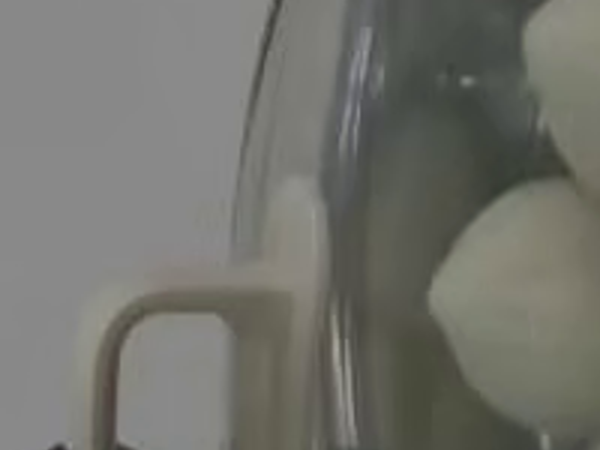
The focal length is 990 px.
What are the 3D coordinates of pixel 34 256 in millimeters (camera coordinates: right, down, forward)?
(-138, 16, 500)

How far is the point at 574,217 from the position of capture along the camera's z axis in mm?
281

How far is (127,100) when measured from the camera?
51.0 centimetres

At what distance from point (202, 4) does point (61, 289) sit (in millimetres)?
165

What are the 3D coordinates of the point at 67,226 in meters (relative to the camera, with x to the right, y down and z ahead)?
(-0.121, 0.001, 0.504)

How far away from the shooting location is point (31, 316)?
1.643ft

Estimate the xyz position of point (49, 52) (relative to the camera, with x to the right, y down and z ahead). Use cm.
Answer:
(-12.9, -9.0, 49.7)

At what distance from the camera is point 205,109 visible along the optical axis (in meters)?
0.52

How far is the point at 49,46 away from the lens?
49.7 cm

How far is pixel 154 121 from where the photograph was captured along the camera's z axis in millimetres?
514

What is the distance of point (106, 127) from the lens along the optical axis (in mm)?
508

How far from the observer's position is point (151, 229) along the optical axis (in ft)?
1.69

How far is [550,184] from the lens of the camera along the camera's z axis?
0.966 feet
